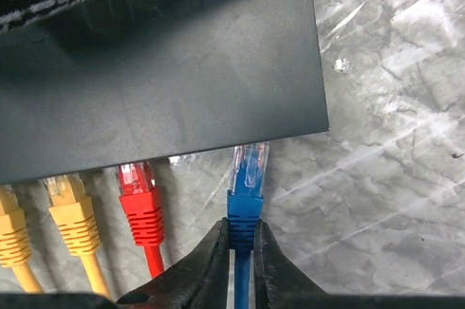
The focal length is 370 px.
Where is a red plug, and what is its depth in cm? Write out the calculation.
Position in the image: (140, 195)
Endpoints: (129, 224), (162, 213)
Size in pixels = sqrt((162 - 129)**2 + (224 - 213)**2) = 35 px
Physical size ~ 1.3 cm
Distance from the camera = focal length * physical size / size in pixels = 370 * 1.3 / 35 = 13.7 cm
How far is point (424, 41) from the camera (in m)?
0.138
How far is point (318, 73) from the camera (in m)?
0.122
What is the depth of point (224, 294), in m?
0.121
